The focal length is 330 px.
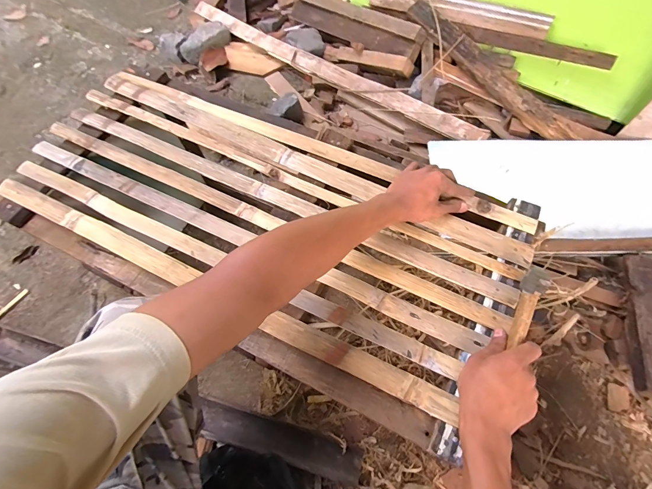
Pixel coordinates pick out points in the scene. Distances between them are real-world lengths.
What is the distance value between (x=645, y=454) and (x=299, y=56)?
1411 millimetres

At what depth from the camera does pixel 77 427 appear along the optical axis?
19.3cm

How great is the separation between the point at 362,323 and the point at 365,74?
938 mm

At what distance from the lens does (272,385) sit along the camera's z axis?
75.0 centimetres

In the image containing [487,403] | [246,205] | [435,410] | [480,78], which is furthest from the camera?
[480,78]

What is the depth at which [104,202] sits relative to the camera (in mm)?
551

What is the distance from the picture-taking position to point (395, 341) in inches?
17.32

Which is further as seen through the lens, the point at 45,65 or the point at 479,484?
the point at 45,65

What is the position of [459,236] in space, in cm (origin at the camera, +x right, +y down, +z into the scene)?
(20.7, -1.1, 50.6)

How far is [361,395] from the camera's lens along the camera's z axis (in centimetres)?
43.0

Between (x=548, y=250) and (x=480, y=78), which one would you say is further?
(x=480, y=78)

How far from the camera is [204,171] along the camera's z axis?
23.25 inches

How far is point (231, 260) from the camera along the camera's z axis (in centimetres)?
31.0

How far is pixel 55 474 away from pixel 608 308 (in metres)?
1.019

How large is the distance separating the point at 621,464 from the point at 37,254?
1508mm

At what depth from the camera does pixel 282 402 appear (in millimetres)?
737

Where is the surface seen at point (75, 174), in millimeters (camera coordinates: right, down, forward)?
(-455, -125, 614)

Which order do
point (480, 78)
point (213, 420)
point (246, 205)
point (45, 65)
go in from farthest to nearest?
point (45, 65), point (480, 78), point (213, 420), point (246, 205)

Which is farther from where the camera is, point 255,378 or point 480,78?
point 480,78

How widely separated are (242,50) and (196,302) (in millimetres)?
1286

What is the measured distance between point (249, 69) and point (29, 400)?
130.4 cm

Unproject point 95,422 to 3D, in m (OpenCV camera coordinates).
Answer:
(-0.141, 0.110, 0.201)

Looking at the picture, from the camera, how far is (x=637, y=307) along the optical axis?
0.699 m
